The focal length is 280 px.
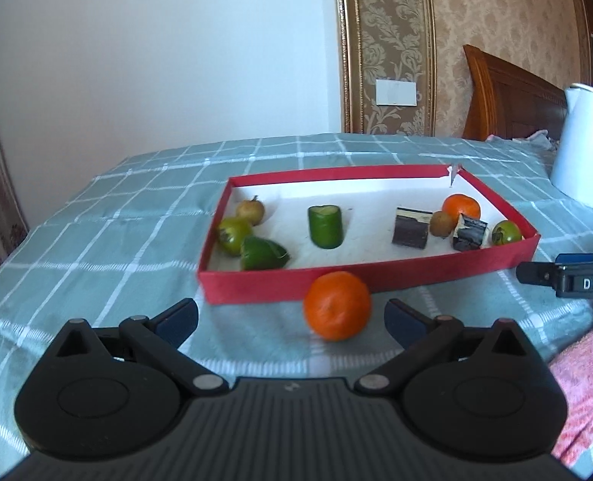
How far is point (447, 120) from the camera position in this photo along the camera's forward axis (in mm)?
998

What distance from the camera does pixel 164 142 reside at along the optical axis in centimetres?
78.8

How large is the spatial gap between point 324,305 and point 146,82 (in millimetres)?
864

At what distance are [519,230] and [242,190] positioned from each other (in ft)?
1.054

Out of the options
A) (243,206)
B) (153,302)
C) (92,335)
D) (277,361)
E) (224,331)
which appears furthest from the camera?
(243,206)

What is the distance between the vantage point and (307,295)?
0.173 m

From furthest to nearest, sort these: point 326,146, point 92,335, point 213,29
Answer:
1. point 213,29
2. point 326,146
3. point 92,335

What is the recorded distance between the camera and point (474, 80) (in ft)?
2.868

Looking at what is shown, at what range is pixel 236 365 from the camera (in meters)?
0.163

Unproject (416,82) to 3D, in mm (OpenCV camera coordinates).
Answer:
(430, -555, 827)

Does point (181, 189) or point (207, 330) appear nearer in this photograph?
point (207, 330)

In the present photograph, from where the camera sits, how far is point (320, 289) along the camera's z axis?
0.168m

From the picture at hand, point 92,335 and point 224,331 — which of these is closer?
point 92,335

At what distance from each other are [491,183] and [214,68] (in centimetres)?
78.8

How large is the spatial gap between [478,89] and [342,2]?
666mm

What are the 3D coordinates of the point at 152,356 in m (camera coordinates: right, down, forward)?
(-0.041, 0.034, 0.069)

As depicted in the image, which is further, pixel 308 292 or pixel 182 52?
pixel 182 52

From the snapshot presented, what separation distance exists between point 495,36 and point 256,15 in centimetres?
114.9

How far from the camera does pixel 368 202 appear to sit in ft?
1.091

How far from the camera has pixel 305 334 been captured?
182mm

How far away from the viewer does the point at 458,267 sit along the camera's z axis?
0.662 feet

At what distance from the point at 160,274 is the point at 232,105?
2.352 ft

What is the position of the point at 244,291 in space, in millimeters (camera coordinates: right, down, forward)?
(-37, 36, 196)
